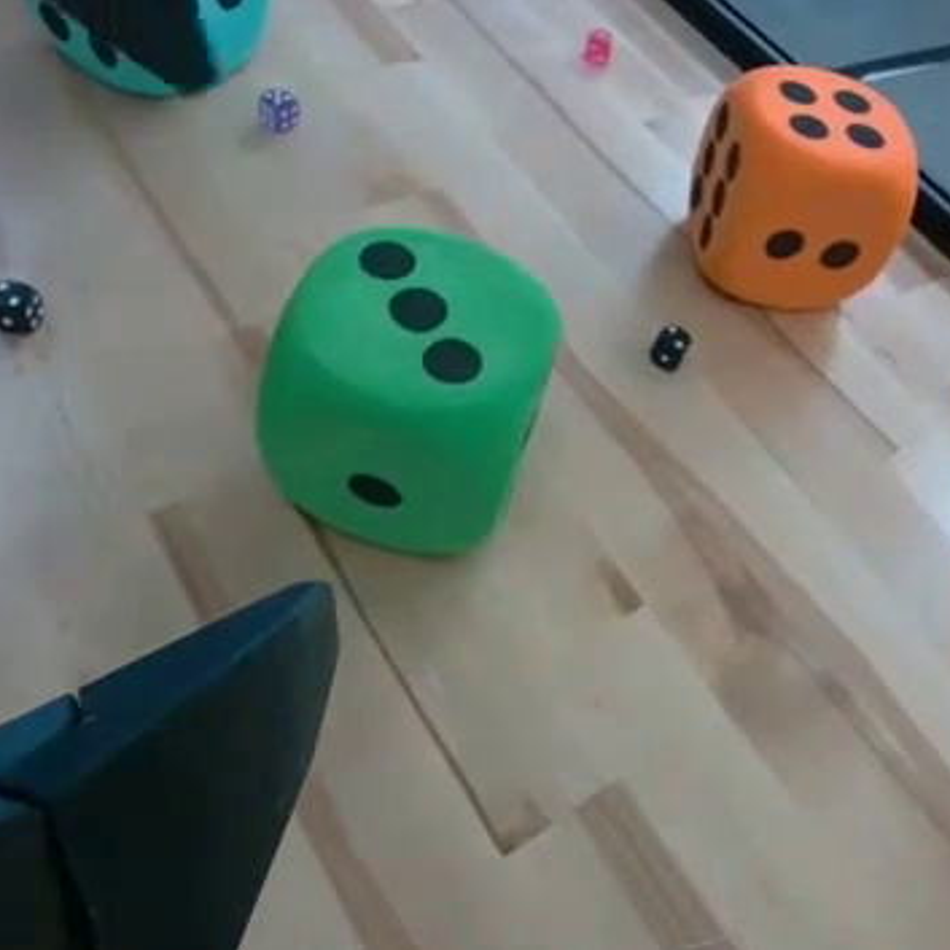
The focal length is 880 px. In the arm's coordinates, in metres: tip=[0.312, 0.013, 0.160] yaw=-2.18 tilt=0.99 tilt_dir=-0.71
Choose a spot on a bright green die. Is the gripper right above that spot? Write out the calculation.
Bright green die: at (418, 329)
Spot straight below the gripper: (534, 894)
Gap right in the picture ≈ -0.048 m
Gap up in the picture ≈ 0.136 m
Picture right, in the arm's axes = (cos(yaw), sin(yaw)) = (cos(-2.18), sin(-2.18)) = (-0.572, -0.820)
Picture up, in the arm's axes = (-sin(yaw), cos(yaw)) = (0.820, -0.572)
Move = gap right × picture right + gap up × picture up = -0.048 × (-0.572, -0.820) + 0.136 × (0.820, -0.572) = (0.139, -0.038) m
Target = tip + move = (0.312, 0.013) + (0.139, -0.038) = (0.451, -0.025) m
Length of the move = √(0.139² + (-0.038)²) = 0.144 m
Lined up (within 0.02 m)? 0.144 ≥ 0.02, so no
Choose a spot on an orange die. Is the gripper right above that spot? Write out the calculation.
Orange die: at (806, 157)
Spot straight below the gripper: (534, 894)
Gap right in the picture ≈ 0.092 m
Gap up in the picture ≈ 0.262 m
Picture right, in the arm's axes = (cos(yaw), sin(yaw)) = (cos(-2.18), sin(-2.18)) = (-0.572, -0.820)
Picture up, in the arm's axes = (-sin(yaw), cos(yaw)) = (0.820, -0.572)
Move = gap right × picture right + gap up × picture up = 0.092 × (-0.572, -0.820) + 0.262 × (0.820, -0.572) = (0.162, -0.225) m
Target = tip + move = (0.312, 0.013) + (0.162, -0.225) = (0.474, -0.212) m
Length of the move = √(0.162² + (-0.225)²) = 0.277 m
Lined up (within 0.02 m)? 0.277 ≥ 0.02, so no
